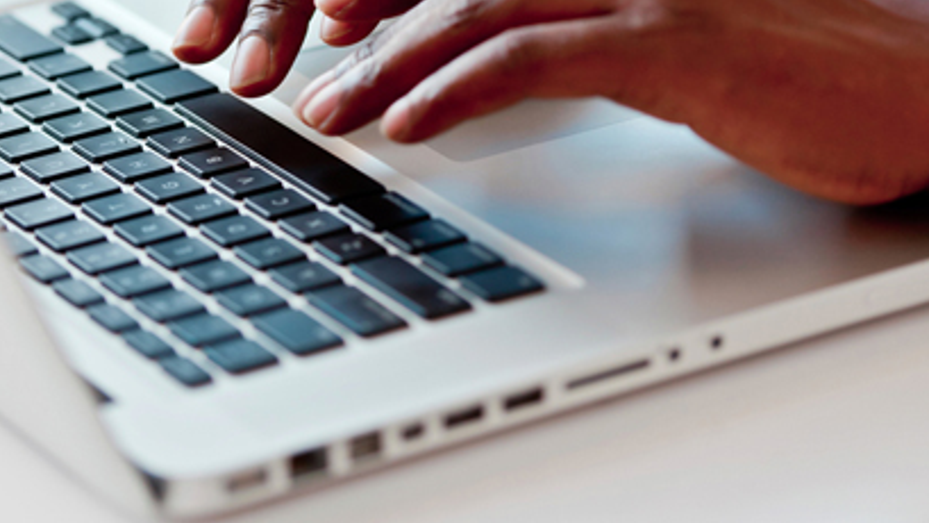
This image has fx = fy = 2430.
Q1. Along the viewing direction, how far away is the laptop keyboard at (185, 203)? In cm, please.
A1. About 76.3 cm.

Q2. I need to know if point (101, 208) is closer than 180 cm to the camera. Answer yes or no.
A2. yes

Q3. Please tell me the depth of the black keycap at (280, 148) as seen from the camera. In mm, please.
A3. The black keycap at (280, 148) sits about 803 mm away.

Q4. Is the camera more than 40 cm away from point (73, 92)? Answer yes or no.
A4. yes

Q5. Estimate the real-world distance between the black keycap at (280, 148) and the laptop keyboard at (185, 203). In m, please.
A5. ~0.052 m

